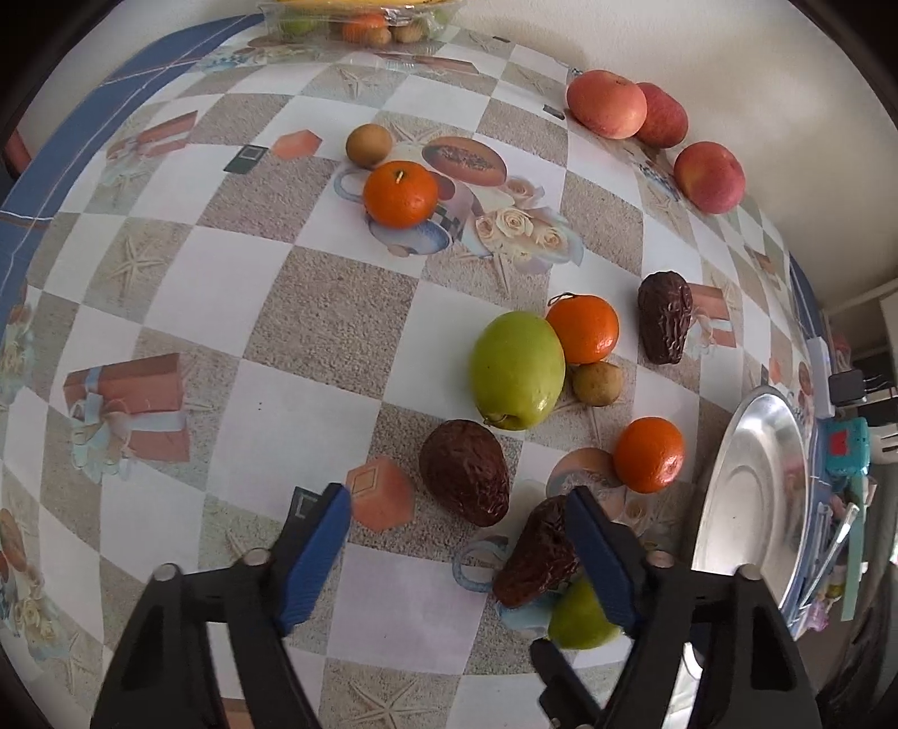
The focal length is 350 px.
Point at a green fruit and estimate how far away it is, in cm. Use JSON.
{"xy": [516, 370], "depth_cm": 12.5}
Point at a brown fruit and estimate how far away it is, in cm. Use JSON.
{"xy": [369, 143], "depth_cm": 14.3}
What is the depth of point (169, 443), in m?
0.117
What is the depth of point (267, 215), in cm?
14.6
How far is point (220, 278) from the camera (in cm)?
13.5
